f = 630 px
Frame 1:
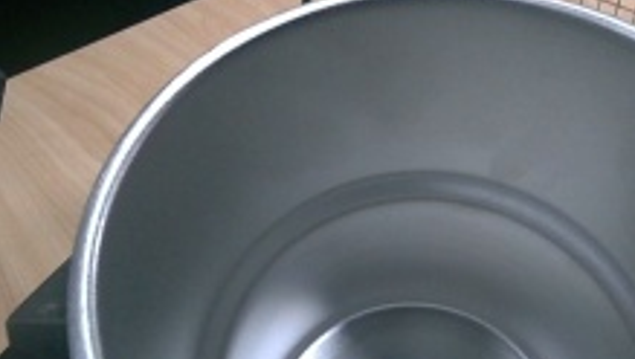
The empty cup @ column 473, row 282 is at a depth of 11.0cm.
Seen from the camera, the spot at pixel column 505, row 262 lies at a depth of 10.5cm.
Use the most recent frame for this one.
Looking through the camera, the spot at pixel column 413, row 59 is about 9.1cm away.
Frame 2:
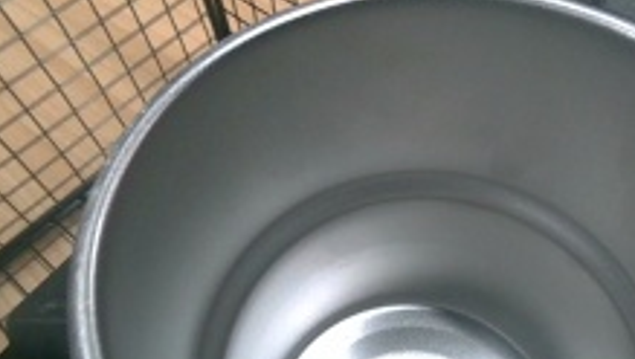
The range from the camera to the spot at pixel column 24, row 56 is 32.9cm.
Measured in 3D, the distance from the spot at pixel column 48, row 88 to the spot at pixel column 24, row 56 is 3.0cm.
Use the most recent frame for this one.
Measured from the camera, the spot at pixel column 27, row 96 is 31.0cm away.
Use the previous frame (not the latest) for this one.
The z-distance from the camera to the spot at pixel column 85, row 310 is 6.3cm.
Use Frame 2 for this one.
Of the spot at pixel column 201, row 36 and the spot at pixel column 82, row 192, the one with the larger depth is the spot at pixel column 201, row 36.
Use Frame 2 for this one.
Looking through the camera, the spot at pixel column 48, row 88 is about 31.3cm away.
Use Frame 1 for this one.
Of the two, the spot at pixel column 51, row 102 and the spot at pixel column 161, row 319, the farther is the spot at pixel column 51, row 102.
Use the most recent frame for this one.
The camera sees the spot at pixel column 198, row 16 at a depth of 33.2cm.
